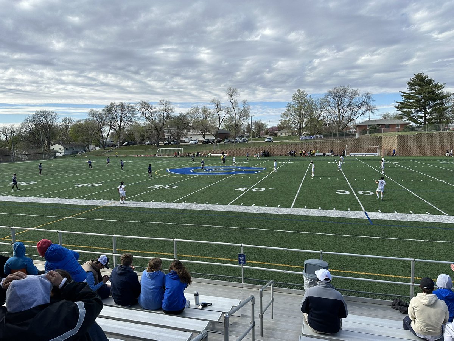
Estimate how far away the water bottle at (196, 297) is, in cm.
593.8
